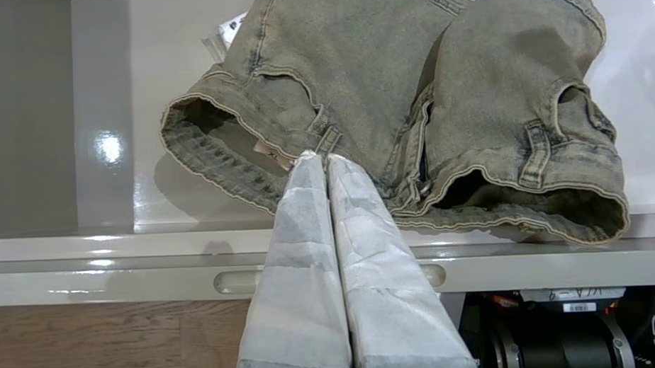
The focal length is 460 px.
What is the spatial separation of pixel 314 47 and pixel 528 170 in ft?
0.639

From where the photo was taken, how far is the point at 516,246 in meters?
0.272

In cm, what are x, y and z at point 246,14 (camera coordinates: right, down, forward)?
(-7.7, -16.0, 43.3)

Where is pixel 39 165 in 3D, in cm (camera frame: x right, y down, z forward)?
(-26.1, -1.7, 39.3)

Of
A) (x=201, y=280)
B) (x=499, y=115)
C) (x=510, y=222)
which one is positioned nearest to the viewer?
(x=201, y=280)

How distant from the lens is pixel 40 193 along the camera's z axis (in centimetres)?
39.1

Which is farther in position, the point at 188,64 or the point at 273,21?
the point at 188,64

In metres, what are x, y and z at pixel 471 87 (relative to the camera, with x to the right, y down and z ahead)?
(0.105, -0.071, 0.354)

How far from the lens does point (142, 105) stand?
452mm

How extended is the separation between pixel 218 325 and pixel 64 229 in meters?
0.421

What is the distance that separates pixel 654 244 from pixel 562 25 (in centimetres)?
21.8

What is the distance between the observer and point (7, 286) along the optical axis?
9.02 inches

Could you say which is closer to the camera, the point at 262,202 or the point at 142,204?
the point at 262,202

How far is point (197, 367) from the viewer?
0.777 m

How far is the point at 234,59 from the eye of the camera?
398 mm

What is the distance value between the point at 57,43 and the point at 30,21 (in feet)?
0.140

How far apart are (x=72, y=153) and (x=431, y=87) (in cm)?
35.2

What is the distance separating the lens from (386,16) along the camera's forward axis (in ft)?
1.338

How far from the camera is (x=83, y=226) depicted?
0.447 m

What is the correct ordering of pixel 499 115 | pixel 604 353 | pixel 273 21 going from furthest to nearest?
1. pixel 604 353
2. pixel 273 21
3. pixel 499 115

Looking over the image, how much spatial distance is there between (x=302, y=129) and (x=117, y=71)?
0.774ft

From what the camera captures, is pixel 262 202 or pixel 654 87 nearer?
pixel 262 202

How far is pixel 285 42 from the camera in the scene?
39.3 centimetres
